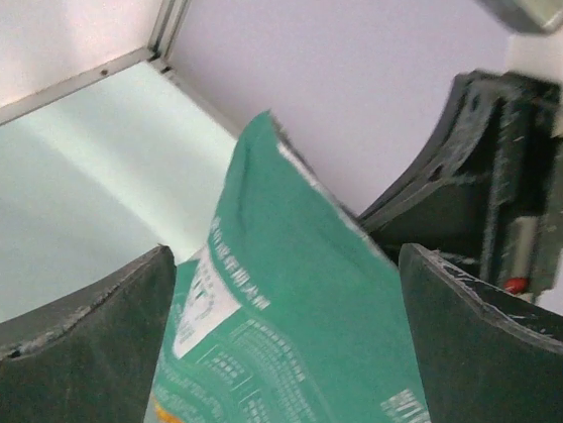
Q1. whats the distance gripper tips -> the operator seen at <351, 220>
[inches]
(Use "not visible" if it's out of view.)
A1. not visible

Q2. Locate the bag with one point. (Use "not visible" if it's out of view.)
A2. <304, 321>

